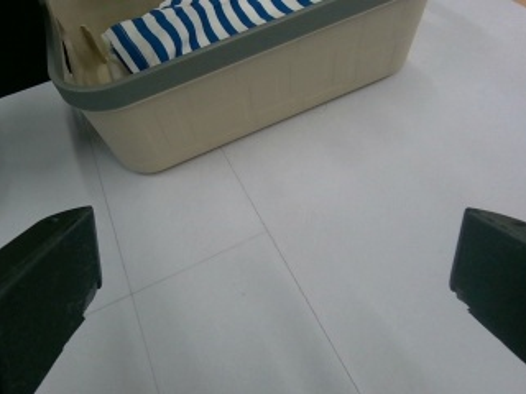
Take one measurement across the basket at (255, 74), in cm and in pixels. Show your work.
True span: about 21.4 cm
Opposite edges: (56, 86), (364, 86)
Span in pixels = 364 - 56 = 308 px
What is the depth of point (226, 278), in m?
0.213
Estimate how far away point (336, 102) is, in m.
0.278
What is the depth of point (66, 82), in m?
0.195
